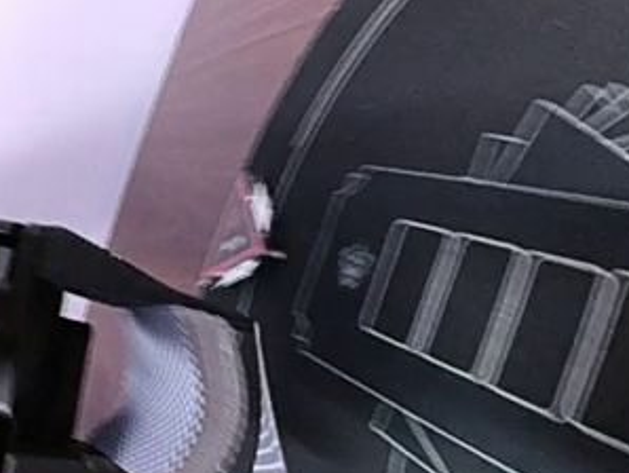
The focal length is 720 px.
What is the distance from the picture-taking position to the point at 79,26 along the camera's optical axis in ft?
2.100

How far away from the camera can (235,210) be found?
385 millimetres

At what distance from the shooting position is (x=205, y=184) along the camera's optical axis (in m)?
0.467

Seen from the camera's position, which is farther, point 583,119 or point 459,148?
point 459,148

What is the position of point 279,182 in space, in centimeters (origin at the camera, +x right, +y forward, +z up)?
(-1.8, 37.7, 2.8)

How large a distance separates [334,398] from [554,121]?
5.40 inches

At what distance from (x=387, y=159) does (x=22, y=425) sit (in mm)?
183

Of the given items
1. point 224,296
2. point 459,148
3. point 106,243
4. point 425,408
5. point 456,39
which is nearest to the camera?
point 425,408

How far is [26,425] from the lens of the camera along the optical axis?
0.242m

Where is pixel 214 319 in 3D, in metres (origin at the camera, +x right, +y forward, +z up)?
(-0.031, 0.222, -0.026)

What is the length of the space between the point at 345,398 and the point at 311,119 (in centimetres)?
15.5

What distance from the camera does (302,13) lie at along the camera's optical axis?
427 millimetres

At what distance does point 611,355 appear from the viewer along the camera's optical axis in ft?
0.616

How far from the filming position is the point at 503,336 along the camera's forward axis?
0.732 ft

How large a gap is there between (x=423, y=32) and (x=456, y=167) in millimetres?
79

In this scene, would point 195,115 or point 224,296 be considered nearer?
point 224,296

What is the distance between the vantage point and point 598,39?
224 millimetres

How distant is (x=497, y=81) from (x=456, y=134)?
26 mm

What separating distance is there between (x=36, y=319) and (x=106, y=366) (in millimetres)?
31

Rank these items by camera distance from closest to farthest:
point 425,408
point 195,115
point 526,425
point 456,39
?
1. point 526,425
2. point 425,408
3. point 456,39
4. point 195,115

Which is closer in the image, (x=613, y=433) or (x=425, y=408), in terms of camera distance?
(x=613, y=433)

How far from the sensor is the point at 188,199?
1.578ft

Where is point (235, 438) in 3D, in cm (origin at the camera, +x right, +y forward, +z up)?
(-2.5, 21.9, -6.3)
